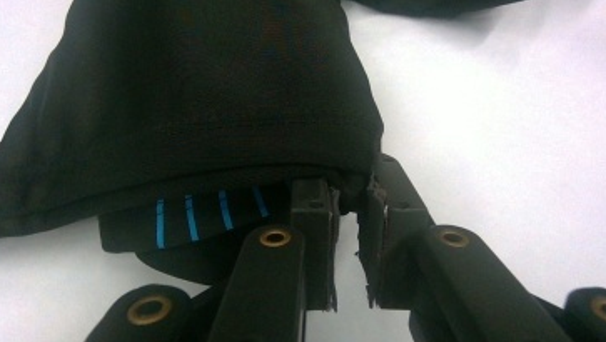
| extra depth of the surface at (2, 256) over the surface at (411, 246) | 6.6 cm |
| camera depth of the surface at (116, 134) | 10.1 cm |
| extra camera distance the surface at (516, 80) compared to the black cloth located at (206, 95) | 6.5 cm |
| the surface at (384, 137)/the surface at (55, 134) farther from lens | The surface at (384, 137) |
| the surface at (386, 167) camera depth | 9.5 cm |
